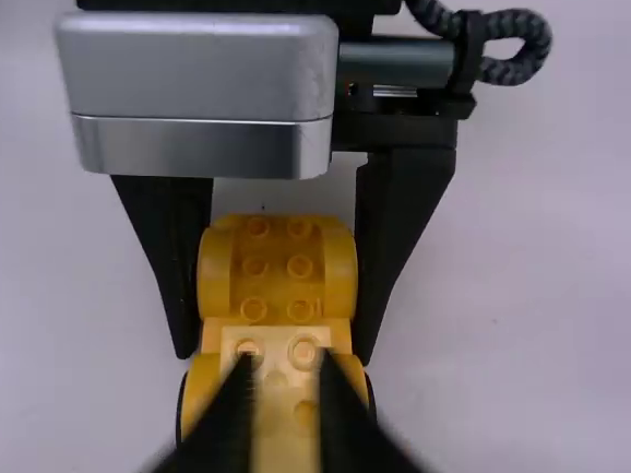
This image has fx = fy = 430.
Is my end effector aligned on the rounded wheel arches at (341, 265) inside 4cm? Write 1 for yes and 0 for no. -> 1
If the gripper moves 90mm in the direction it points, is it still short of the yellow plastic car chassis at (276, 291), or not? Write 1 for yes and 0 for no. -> 0
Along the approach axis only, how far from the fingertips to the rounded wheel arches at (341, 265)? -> 4.6cm
